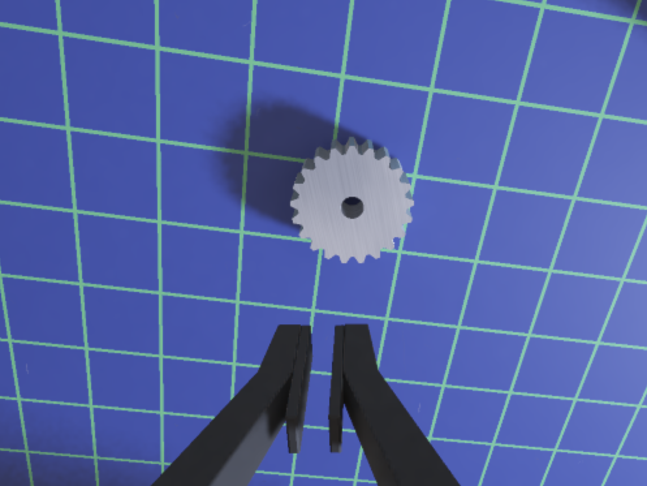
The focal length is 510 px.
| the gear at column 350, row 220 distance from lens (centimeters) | 18.3 |
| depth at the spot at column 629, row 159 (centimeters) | 18.5 |
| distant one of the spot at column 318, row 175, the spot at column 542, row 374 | spot at column 542, row 374 |
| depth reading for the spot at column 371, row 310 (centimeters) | 21.4 |
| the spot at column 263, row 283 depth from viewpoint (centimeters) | 21.1 |
